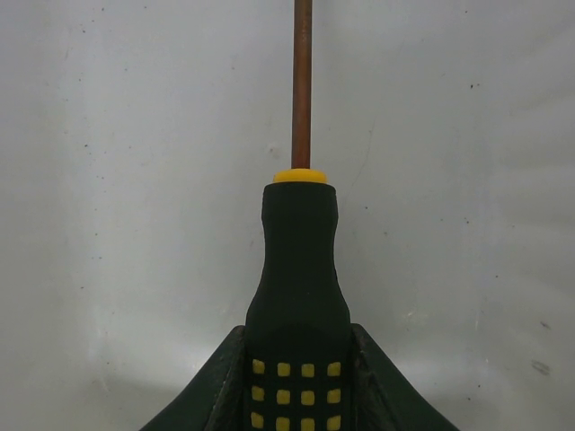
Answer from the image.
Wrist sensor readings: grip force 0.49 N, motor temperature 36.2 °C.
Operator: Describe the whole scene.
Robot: A hand tool with a black and yellow handle and a copper-brown shaft points toward the top of the picture. Dark gripper fingers are on either side of its handle at the bottom. Behind it is a pale grey-white surface with small dark specks and scuffs.
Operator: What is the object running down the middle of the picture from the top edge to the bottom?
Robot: It looks like a screwdriver or similar hand tool.
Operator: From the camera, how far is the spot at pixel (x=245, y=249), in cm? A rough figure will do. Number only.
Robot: 12
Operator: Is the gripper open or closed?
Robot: Closed around a handle
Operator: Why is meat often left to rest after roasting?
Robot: Resting helps the meat keep more of its juices when it is cut.
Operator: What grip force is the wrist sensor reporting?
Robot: The reported grip force is 0.49 N.
